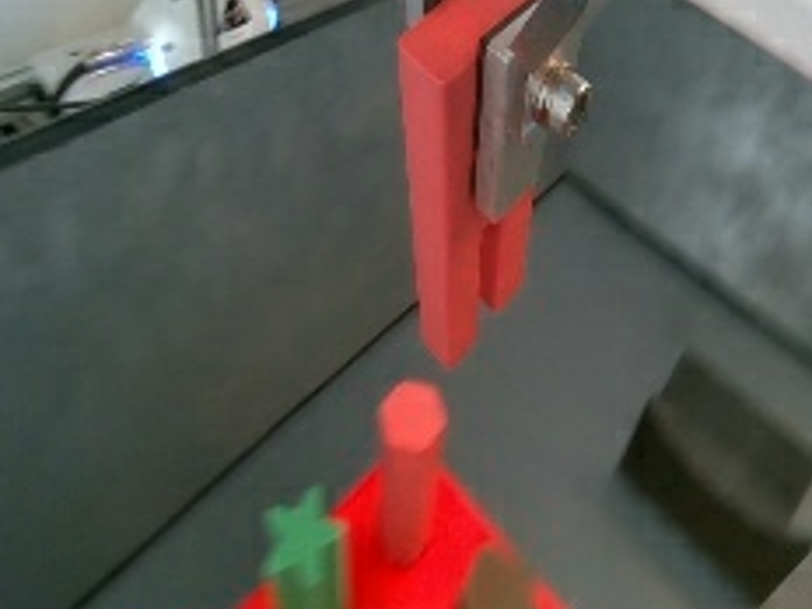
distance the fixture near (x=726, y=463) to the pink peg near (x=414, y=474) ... 12.1 in
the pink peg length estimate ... 3.7 in
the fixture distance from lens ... 17.9 in
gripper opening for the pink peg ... 1.2 in
